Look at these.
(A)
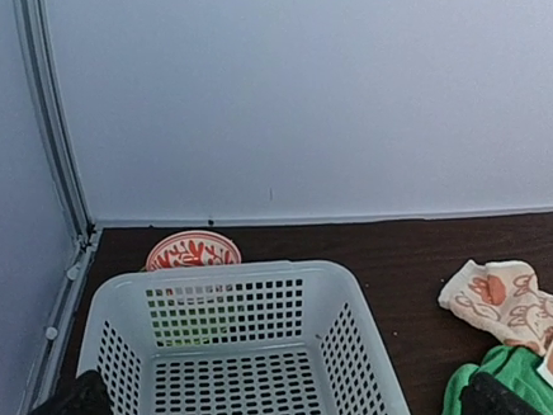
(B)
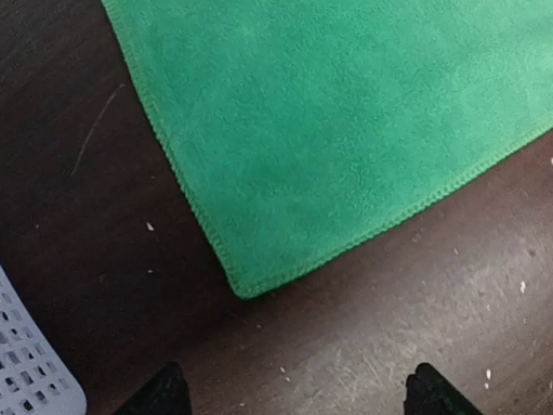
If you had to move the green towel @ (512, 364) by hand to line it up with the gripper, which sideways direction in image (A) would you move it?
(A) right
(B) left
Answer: (B) left
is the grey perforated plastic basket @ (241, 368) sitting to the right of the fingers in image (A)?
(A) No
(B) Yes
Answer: (A) No
